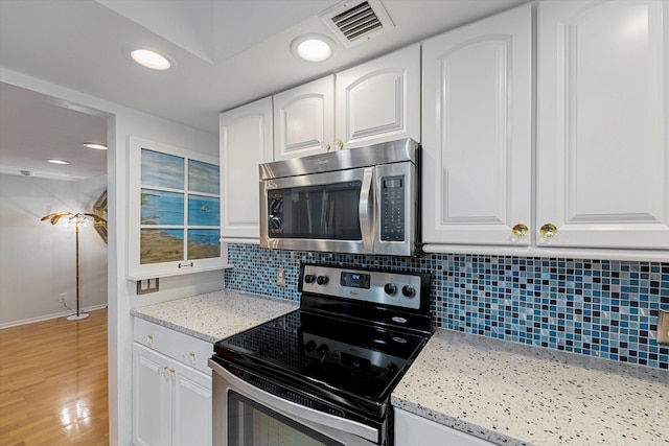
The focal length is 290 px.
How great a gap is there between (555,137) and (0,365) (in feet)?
15.9

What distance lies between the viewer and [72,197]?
15.5 feet

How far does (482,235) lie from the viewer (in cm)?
99

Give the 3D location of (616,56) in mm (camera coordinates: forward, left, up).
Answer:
(810, -781, 461)

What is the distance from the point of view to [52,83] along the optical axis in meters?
1.44

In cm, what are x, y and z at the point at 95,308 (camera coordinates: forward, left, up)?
(486, 398, -143)

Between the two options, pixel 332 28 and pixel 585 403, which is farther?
pixel 332 28

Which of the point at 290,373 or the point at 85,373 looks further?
the point at 85,373

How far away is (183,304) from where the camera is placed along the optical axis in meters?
1.82

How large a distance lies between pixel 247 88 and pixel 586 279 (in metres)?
1.69

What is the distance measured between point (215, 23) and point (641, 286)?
1921mm

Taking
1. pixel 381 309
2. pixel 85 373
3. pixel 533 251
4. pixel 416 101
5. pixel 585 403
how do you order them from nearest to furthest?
pixel 585 403, pixel 533 251, pixel 416 101, pixel 381 309, pixel 85 373

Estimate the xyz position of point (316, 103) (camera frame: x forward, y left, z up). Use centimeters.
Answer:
(139, 9, 57)

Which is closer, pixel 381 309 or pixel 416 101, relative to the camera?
pixel 416 101

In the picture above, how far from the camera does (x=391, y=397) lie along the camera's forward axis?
0.83 metres

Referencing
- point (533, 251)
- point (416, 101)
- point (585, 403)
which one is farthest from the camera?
point (416, 101)

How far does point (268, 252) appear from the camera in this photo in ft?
6.50

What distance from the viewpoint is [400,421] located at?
2.70 feet

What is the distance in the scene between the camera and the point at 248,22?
1.16 meters

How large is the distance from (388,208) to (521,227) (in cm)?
43

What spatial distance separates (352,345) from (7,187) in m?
5.55

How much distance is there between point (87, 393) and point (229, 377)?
7.62 ft

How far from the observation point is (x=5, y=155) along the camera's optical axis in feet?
10.4
